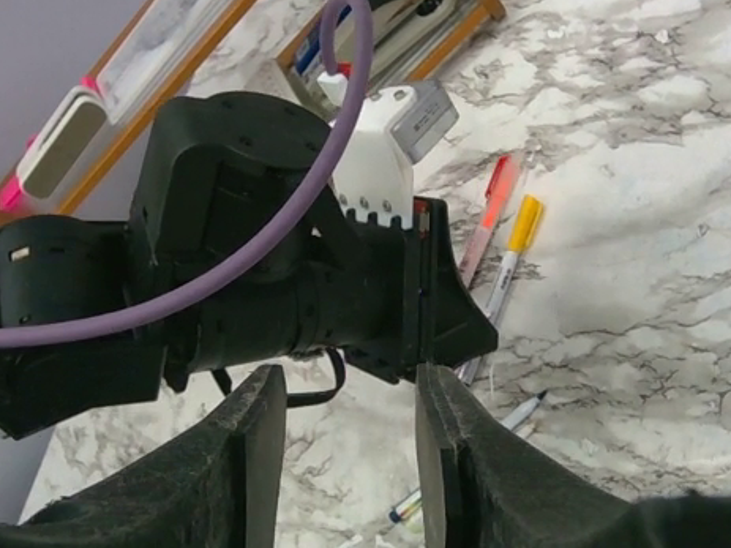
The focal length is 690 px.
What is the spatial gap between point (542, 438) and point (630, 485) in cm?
6.0

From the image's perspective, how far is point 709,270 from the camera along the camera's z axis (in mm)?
389

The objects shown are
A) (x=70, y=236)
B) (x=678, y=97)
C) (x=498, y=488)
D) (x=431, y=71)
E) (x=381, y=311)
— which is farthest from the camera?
(x=431, y=71)

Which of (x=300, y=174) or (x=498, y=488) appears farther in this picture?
(x=300, y=174)

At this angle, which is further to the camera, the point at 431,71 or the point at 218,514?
the point at 431,71

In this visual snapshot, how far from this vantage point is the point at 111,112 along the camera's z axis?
0.602 metres

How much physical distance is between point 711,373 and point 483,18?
336 millimetres

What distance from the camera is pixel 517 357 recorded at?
1.466 feet

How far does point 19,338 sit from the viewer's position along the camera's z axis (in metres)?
0.241

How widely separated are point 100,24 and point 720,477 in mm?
801

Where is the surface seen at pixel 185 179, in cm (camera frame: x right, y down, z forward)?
(-6.5, -3.4, 25.1)

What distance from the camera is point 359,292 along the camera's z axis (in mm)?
334

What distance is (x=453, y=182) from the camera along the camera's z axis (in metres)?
0.537

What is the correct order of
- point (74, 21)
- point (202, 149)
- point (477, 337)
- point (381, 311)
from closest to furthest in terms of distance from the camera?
point (202, 149) → point (381, 311) → point (477, 337) → point (74, 21)

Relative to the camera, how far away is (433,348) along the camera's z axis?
15.23 inches

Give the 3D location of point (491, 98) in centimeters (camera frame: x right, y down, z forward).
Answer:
(10.0, -13.9, 54.4)

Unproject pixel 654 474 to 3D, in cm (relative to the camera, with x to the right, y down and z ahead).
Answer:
(15.9, 11.0, 36.8)

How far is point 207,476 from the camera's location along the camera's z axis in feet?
0.278

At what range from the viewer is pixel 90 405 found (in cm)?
27.7

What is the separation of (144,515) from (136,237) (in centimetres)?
22.8

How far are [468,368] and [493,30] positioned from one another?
11.38 inches

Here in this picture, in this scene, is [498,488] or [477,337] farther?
[477,337]

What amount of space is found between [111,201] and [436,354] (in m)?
0.523
